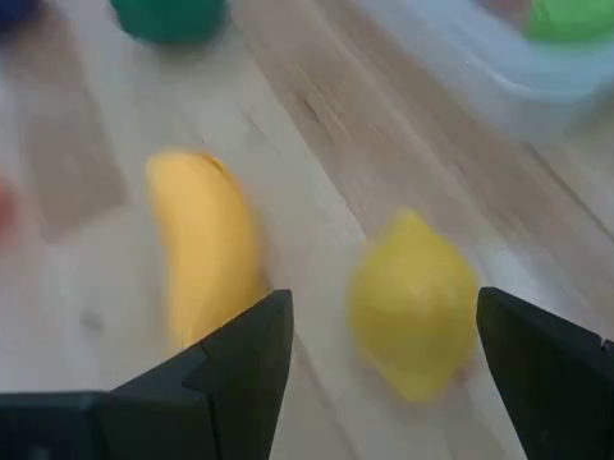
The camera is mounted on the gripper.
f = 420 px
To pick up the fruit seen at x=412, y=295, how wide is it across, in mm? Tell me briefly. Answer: To fit around the fruit seen at x=412, y=295, the fingers should spread 44 millimetres.
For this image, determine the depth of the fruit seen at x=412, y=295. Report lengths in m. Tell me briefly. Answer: The fruit seen at x=412, y=295 lies at roughly 0.120 metres from the camera.
